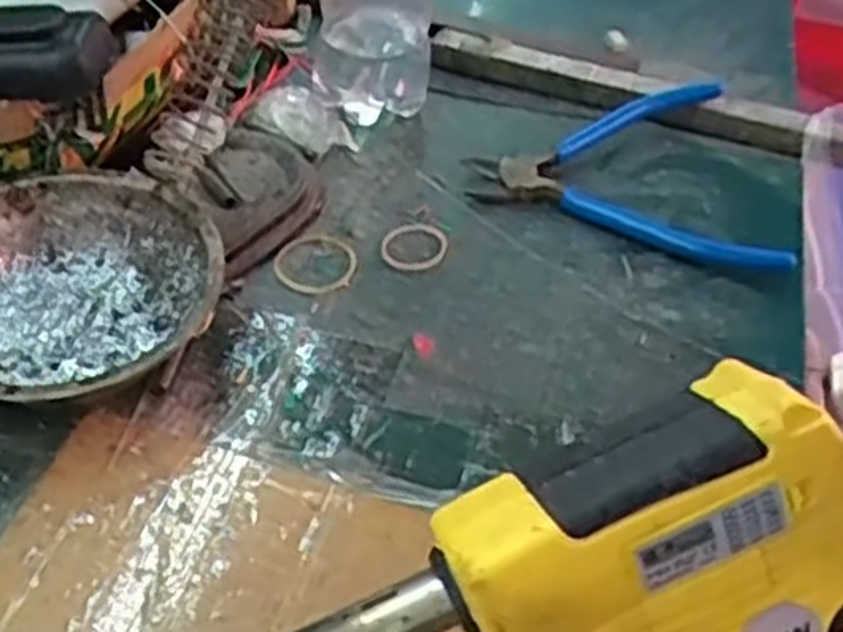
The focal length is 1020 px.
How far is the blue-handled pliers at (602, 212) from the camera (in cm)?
50.4
